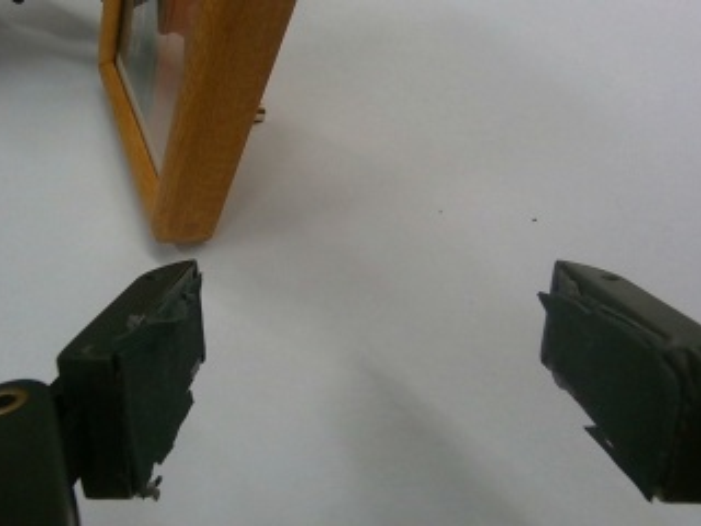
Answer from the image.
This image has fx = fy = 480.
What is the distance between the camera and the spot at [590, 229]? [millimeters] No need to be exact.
188

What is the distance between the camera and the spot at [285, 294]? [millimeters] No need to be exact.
165

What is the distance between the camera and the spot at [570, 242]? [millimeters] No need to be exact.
184

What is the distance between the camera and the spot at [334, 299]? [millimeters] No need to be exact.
164

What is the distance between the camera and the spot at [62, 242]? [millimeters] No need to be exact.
175

